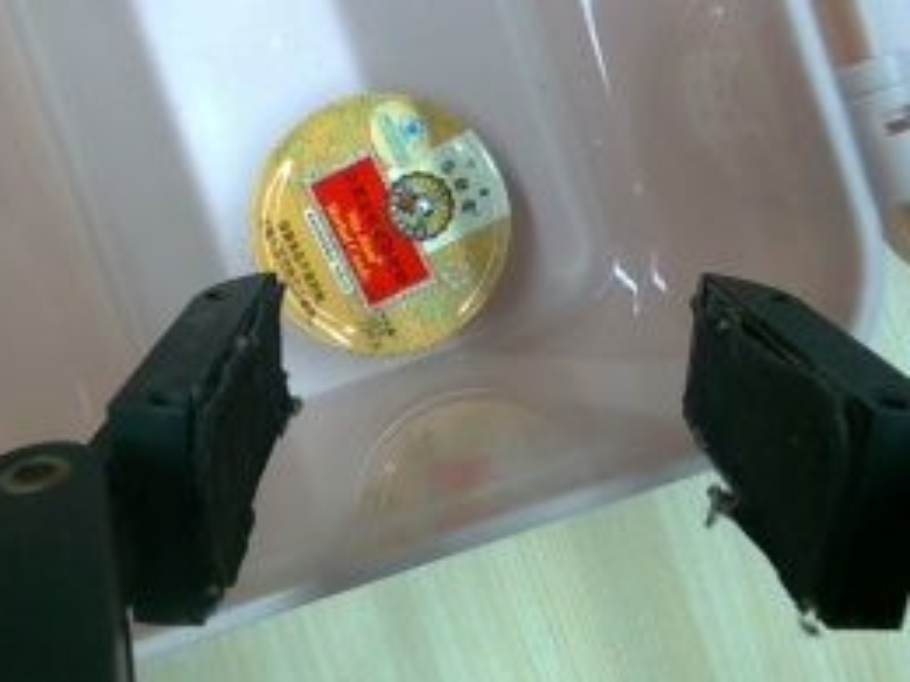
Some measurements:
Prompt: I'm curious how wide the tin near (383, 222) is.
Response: That'd be about 6.7 cm.

